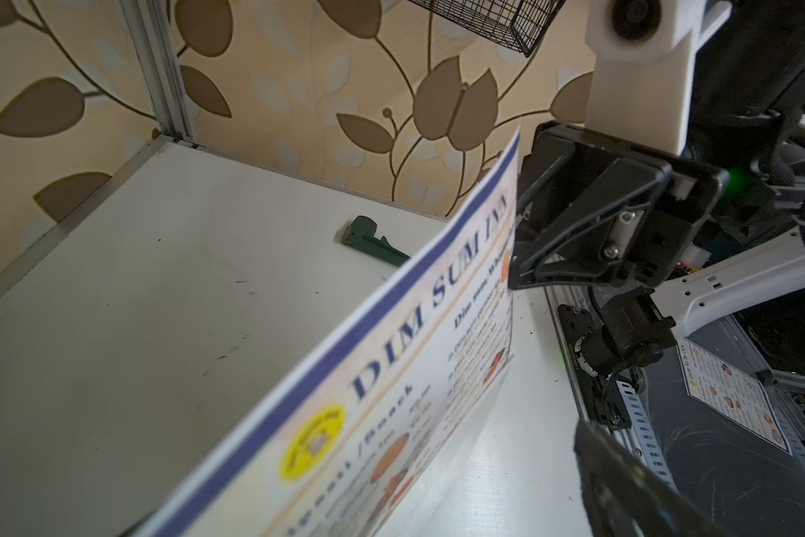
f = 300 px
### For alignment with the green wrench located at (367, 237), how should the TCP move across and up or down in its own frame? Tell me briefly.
The gripper should go 0.098 metres left and 0.092 metres down.

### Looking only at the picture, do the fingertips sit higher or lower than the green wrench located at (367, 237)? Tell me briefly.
In the picture, the fingertips appear lower than the green wrench located at (367, 237).

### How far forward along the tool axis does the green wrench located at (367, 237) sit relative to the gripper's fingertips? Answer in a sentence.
The along-axis distance from the fingertips to the green wrench located at (367, 237) works out to 0.394 metres.

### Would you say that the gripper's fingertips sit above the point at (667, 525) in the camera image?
Yes.

